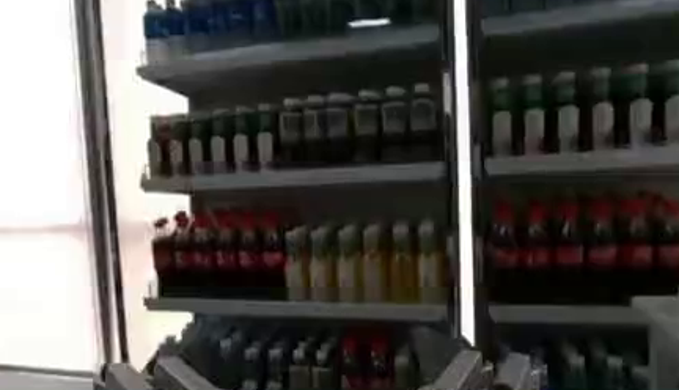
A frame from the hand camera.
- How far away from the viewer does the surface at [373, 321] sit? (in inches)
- 60.8 inches
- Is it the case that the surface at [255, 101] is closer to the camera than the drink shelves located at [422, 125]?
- nope
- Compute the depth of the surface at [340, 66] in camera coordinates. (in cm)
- 153.9 centimetres
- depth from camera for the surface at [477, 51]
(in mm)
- 1247 millimetres
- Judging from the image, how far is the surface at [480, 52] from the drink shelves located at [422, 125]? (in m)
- 0.219 metres
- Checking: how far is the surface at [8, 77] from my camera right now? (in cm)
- 242.7 centimetres
